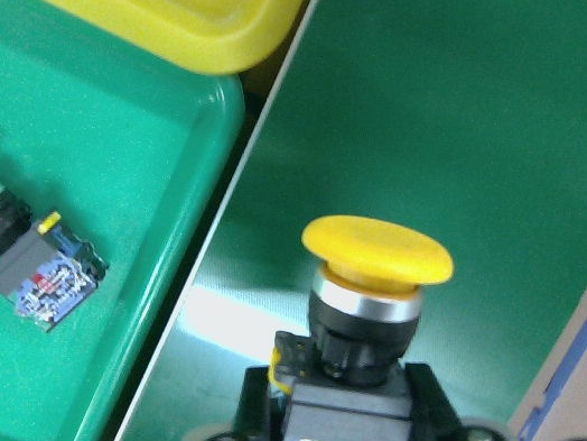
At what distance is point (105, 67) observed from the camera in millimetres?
244

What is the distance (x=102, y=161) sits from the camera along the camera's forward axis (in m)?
0.255

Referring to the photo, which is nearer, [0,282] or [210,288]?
[210,288]

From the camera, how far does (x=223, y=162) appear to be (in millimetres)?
236

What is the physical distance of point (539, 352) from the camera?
21.7 cm

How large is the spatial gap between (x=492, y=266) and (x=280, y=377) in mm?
113

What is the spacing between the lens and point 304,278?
0.670 feet

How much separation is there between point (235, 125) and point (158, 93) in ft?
0.152

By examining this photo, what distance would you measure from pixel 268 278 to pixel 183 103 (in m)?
0.102

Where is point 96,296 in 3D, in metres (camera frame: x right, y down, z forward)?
(-0.102, 0.039, 0.271)

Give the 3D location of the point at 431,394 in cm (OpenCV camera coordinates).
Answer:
(3.4, 4.3, 12.8)

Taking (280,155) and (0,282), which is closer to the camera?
(280,155)

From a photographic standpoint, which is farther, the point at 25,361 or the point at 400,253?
the point at 25,361

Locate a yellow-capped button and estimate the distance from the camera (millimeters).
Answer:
(376, 264), 131 millimeters

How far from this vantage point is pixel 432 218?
7.94 inches

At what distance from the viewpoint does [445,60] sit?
188 millimetres

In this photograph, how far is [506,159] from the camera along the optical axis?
198mm
